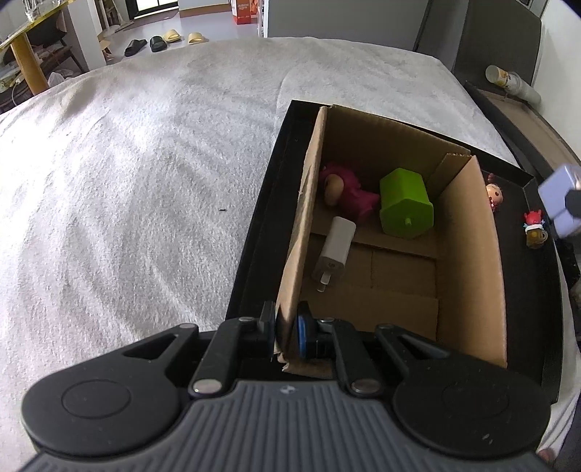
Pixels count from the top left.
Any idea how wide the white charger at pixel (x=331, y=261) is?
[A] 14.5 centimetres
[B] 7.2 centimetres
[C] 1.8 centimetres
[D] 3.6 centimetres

[C]

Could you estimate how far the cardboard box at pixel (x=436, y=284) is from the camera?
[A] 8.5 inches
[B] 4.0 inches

[A]

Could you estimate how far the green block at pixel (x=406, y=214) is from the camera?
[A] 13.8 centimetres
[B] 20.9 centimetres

[B]

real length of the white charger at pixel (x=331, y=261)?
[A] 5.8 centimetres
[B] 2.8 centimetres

[A]

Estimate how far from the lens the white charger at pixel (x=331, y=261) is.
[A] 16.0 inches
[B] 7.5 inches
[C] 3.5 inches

[B]

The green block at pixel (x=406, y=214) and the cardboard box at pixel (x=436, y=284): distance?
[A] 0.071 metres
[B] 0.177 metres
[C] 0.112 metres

[A]

